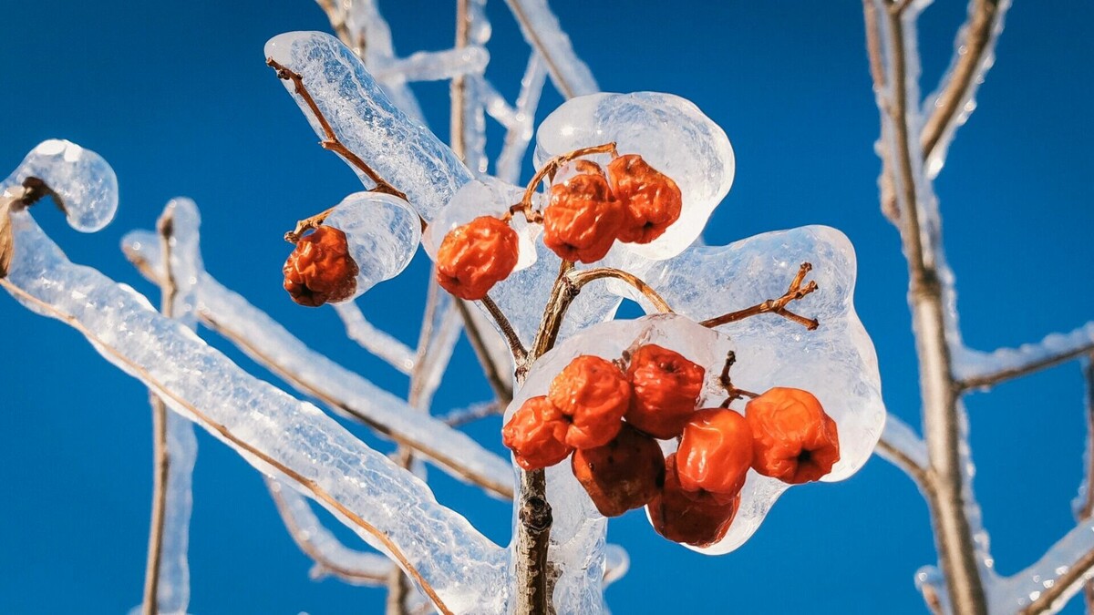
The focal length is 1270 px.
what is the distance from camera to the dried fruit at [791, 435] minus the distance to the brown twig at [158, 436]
about -6.4 cm
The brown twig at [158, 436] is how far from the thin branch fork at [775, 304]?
about 9.7 cm
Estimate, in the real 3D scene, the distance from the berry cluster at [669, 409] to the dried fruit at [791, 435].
about 1.1 cm
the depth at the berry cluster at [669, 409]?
about 10.9 cm
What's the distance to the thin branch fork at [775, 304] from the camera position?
about 11.5 cm
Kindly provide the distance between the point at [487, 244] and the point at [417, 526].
about 3.5 cm
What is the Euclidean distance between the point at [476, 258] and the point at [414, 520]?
about 3.4 cm
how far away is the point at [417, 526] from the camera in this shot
about 13.4 cm
